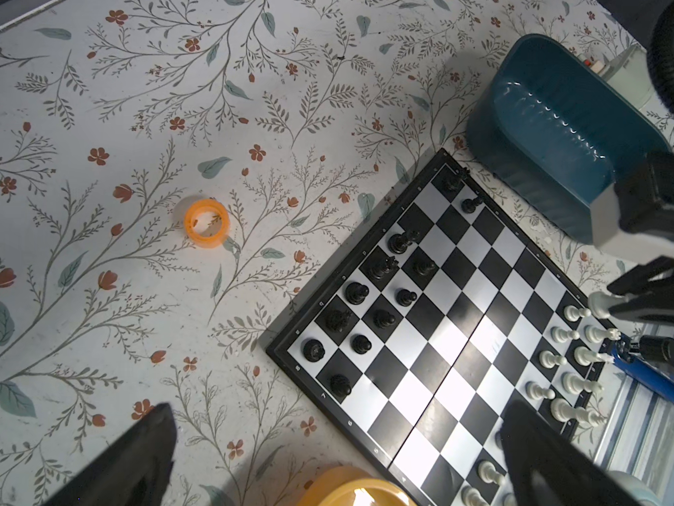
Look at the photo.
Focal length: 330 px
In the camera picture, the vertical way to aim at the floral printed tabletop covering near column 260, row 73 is up.
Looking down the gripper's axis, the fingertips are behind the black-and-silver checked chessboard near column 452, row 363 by 173 mm.
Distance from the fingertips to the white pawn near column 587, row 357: 371 mm.
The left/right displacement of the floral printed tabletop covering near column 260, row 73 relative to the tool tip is 81 mm left.
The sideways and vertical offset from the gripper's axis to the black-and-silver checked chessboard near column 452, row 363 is 113 mm right and 165 mm down.
